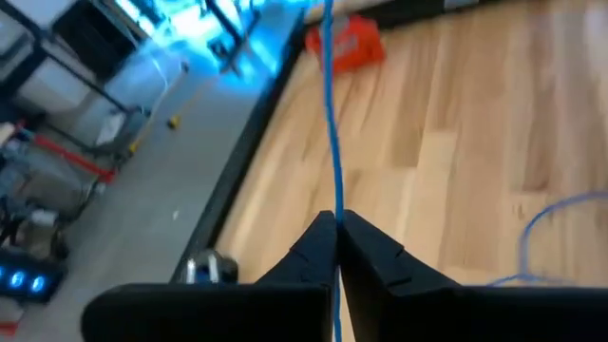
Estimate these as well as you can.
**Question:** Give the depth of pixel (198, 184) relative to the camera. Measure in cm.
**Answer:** 206.6 centimetres, roughly.

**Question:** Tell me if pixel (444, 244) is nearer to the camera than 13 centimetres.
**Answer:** no

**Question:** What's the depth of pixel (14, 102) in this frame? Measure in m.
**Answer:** 2.500 metres, roughly.

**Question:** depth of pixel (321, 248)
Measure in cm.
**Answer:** Maybe 7.4 centimetres.

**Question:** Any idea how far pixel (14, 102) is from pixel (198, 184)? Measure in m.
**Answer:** I get 1.847 metres.

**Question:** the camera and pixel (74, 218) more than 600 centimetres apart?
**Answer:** no

